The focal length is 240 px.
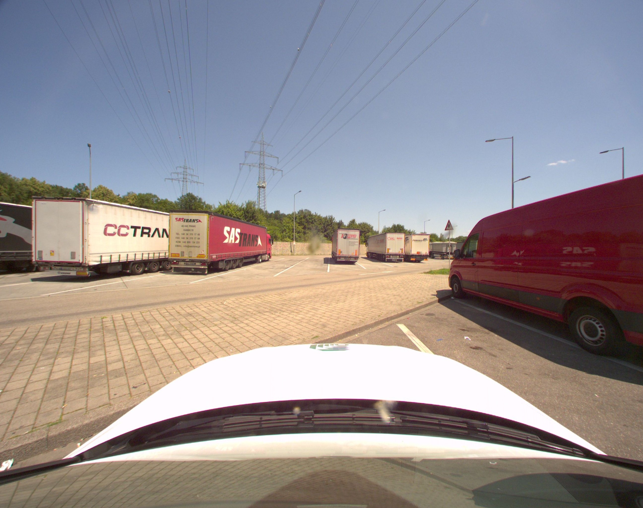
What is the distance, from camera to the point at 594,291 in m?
3.52

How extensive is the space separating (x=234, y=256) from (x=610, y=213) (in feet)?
63.7

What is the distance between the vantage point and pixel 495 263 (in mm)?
5928

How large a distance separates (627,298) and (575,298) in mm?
1033

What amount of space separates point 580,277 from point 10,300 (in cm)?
1528

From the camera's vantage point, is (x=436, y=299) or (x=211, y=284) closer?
(x=436, y=299)

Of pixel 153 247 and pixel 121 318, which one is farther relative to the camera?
pixel 153 247

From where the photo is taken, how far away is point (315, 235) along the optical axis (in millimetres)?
57547

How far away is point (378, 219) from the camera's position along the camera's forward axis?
68572mm

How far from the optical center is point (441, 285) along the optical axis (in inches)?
400

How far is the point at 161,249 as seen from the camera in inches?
649

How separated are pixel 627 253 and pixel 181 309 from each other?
800 centimetres

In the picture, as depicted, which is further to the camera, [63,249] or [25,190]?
[25,190]

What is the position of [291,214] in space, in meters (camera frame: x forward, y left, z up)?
(54.95, 7.82, 8.46)

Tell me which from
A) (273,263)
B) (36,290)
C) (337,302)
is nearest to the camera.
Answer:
(337,302)

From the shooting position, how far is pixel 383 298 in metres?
7.35

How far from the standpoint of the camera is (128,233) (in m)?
13.8

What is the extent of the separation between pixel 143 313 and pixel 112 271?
34.7ft

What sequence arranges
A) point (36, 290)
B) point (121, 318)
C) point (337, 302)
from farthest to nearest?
point (36, 290)
point (337, 302)
point (121, 318)

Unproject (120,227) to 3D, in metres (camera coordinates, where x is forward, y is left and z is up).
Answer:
(13.27, 11.35, 1.38)

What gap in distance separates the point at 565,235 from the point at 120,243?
1791cm

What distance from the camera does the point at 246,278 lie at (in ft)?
47.3

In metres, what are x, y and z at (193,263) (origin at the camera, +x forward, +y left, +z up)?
(15.26, 8.42, -0.66)
